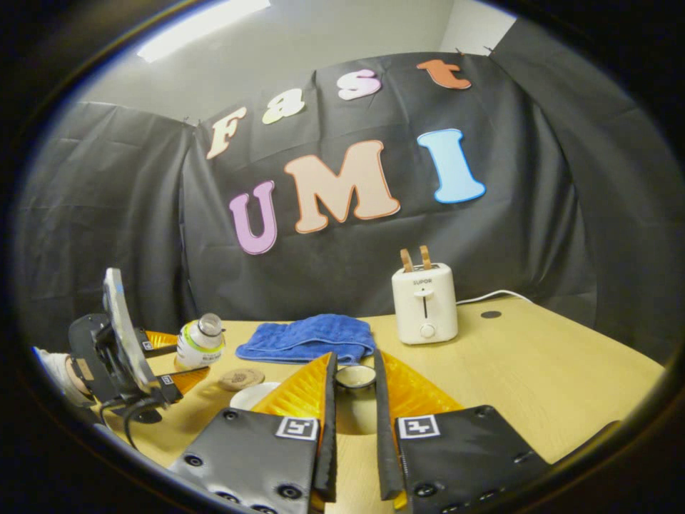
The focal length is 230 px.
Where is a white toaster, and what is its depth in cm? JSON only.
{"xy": [424, 303], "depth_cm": 40.7}
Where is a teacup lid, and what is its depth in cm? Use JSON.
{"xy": [356, 376], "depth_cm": 11.5}
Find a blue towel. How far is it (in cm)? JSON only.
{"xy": [306, 338], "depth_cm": 44.7}
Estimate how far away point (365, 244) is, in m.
0.76
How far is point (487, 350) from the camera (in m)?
0.33
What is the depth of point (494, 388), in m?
0.22
